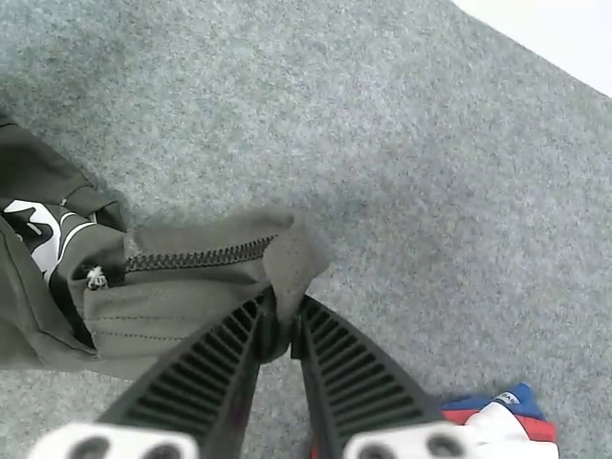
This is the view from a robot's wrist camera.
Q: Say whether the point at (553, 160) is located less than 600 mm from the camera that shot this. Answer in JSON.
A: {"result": true}
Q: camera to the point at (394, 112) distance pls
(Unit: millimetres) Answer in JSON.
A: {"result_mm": 347}
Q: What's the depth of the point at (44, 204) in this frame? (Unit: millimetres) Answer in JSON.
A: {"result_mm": 241}
